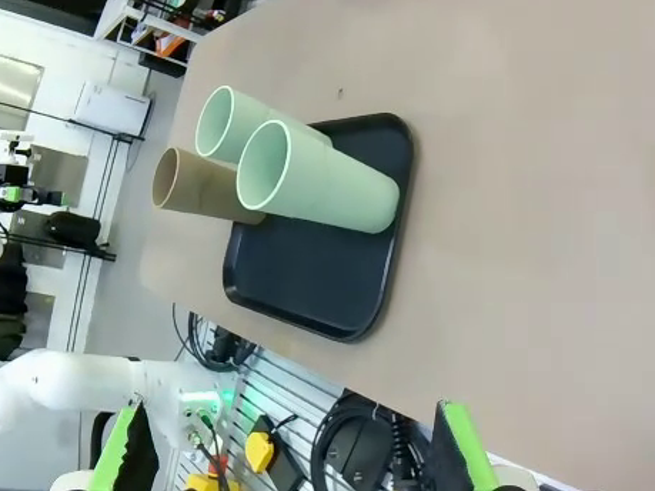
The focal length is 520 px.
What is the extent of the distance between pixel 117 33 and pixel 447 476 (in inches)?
157.69

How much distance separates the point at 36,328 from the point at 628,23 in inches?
174.05

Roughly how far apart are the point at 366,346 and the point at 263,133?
0.25m

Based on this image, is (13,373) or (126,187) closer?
(13,373)

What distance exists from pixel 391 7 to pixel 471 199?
30.5cm

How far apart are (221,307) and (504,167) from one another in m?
0.50

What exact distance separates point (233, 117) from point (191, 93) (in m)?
0.59

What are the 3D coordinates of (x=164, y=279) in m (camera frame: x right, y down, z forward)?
(-0.319, 0.065, 0.981)

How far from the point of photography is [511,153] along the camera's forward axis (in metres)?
0.46

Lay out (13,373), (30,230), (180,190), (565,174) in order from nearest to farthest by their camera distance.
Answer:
(565,174)
(180,190)
(13,373)
(30,230)

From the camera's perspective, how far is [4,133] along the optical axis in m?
0.79

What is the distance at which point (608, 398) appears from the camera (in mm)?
344

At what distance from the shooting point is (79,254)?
398.9 centimetres

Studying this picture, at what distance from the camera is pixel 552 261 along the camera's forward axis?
16.12 inches

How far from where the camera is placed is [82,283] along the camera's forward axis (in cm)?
403.1

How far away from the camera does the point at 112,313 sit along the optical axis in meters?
3.74

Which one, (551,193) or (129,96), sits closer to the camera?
(551,193)

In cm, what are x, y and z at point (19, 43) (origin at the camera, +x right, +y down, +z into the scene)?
(-244.5, -168.7, 343.7)

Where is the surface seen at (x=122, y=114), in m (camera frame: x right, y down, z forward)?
(-1.662, -1.092, 3.915)

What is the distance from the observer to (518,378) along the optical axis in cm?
40.8

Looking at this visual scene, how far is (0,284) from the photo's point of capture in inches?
130.91

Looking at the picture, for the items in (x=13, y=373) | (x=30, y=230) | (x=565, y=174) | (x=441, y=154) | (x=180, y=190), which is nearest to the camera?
(x=565, y=174)

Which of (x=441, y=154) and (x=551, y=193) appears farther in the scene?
(x=441, y=154)
